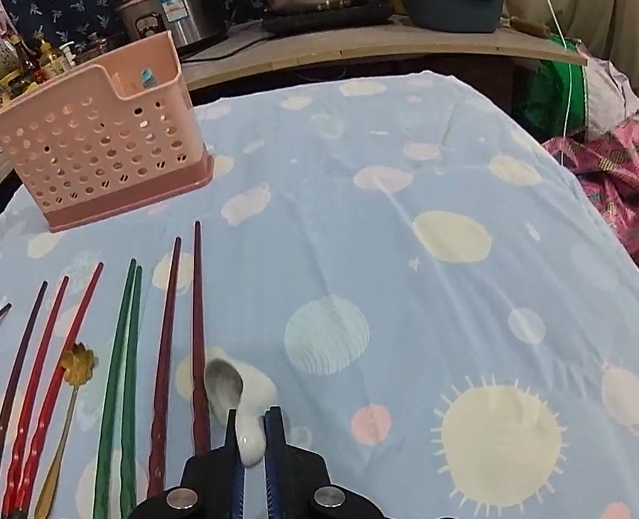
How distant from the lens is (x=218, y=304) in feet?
0.773

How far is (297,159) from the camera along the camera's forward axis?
354 millimetres

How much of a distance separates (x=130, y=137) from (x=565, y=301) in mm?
353

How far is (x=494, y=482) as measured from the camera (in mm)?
141

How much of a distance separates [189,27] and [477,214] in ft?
2.813

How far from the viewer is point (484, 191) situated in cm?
29.0

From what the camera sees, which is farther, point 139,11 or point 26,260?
point 139,11

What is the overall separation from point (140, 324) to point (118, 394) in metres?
0.052

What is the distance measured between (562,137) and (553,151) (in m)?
0.050

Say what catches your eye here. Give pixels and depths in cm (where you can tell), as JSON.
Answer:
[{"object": "ceramic spoon", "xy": [238, 397]}, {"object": "pink basket", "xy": [103, 146], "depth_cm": 29.8}]

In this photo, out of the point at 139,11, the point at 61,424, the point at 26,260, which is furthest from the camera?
the point at 139,11

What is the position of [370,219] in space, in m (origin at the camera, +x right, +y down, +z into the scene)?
(0.036, -0.028, 0.273)

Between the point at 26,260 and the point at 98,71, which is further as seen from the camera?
the point at 26,260

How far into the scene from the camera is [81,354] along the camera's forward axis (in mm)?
210

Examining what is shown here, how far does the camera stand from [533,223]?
10.20 inches

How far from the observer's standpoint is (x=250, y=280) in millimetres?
246

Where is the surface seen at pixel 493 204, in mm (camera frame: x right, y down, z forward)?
(134, -45, 276)

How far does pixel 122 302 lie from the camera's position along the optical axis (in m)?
0.247
